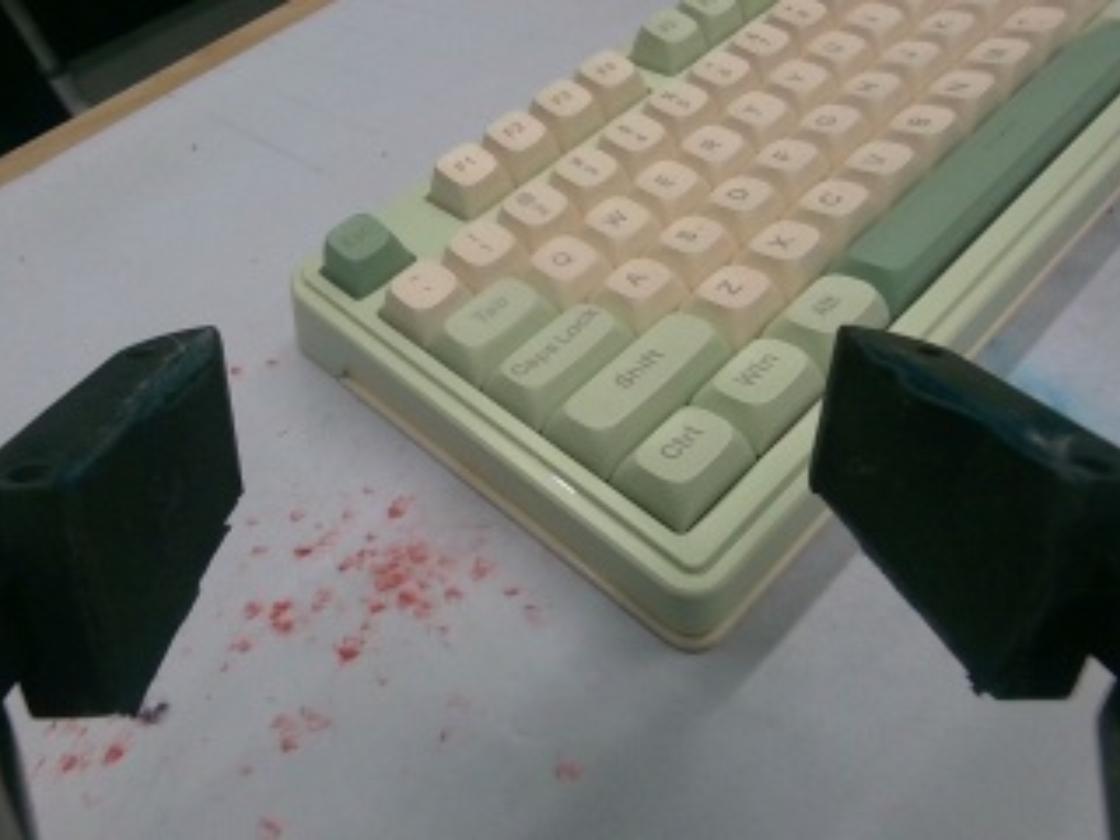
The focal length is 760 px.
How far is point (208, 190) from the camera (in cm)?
31.6
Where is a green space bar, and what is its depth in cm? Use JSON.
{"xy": [904, 250], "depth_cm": 16.3}
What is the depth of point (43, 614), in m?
0.069
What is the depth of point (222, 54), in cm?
47.3
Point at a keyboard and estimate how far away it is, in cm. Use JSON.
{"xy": [810, 166], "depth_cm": 18.8}
